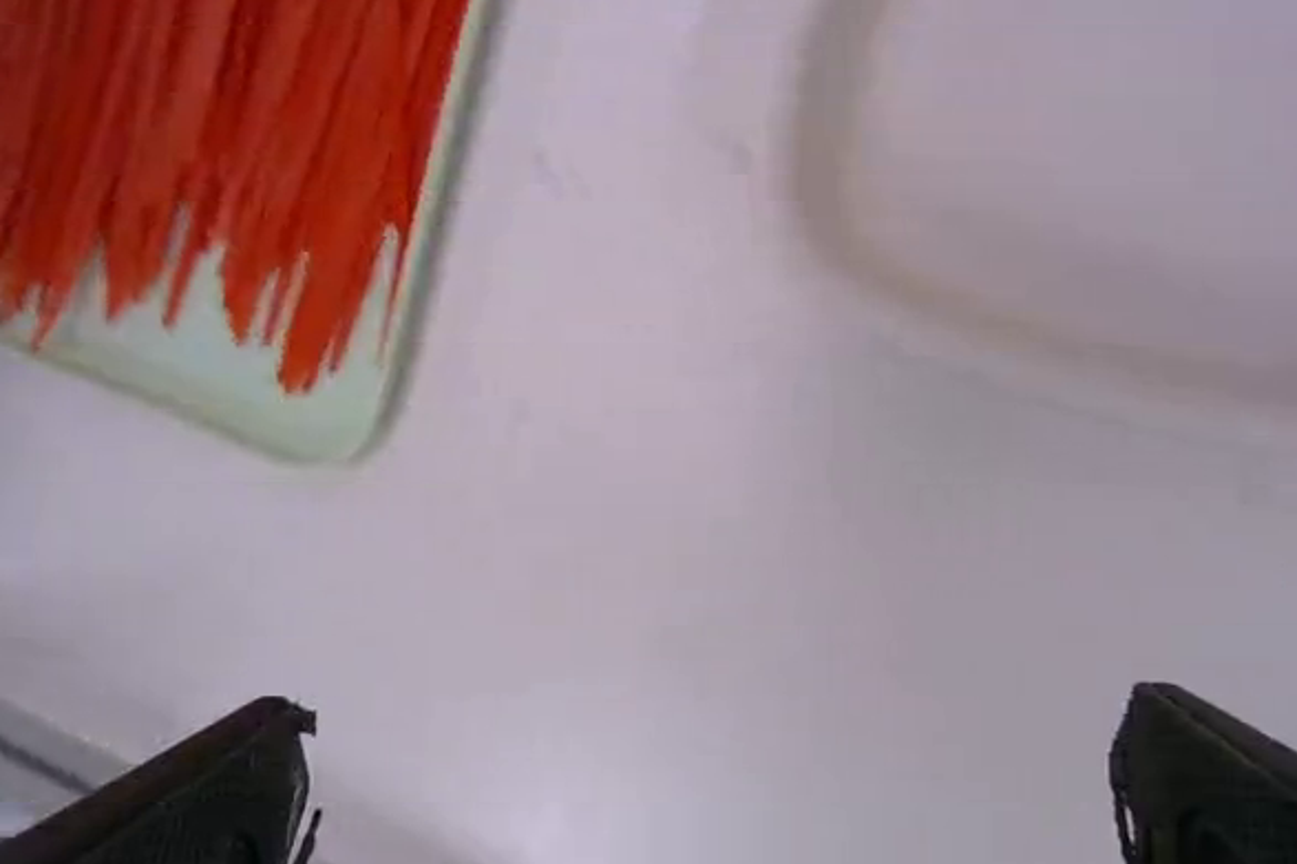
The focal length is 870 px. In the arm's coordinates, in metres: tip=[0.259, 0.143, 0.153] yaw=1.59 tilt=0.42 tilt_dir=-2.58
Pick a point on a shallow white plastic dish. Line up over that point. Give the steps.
Shallow white plastic dish: pixel (188, 367)
Where the gripper would land: (850, 479)
Error right in the image ≈ -0.248 m
Error up in the image ≈ 0.037 m
Image right, in the arm's axes = (cos(yaw), sin(yaw)) = (cos(1.59), sin(1.59)) = (-0.019, 1.000)
Image up, in the arm's axes = (-sin(yaw), cos(yaw)) = (-1.000, -0.019)
Move = error right * image right + error up * image up = -0.248 * (-0.019, 1.000) + 0.037 * (-1.000, -0.019) = (-0.032, -0.249) m
Target = tip + move = (0.259, 0.143) + (-0.032, -0.249) = (0.227, -0.106) m
Length of the move = sqrt((-0.032)^2 + (-0.249)^2) = 0.251 m
Already lined up (within 0.02 m)? 0.251 >= 0.02, so no
